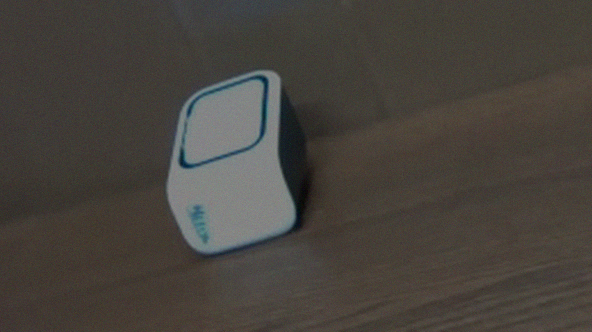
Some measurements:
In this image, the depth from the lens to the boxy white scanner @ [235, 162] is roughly 21.1 inches.
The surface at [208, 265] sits 22.0 inches from the camera.
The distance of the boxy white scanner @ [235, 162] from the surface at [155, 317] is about 4.6 inches.
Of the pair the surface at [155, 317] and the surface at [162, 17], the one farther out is the surface at [162, 17].
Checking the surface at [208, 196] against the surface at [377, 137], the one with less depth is the surface at [208, 196].
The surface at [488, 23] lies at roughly 23.1 inches from the camera.
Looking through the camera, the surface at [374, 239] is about 19.3 inches away.
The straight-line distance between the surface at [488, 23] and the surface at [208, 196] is 10.3 inches.
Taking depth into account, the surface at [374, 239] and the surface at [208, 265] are 5.3 inches apart.
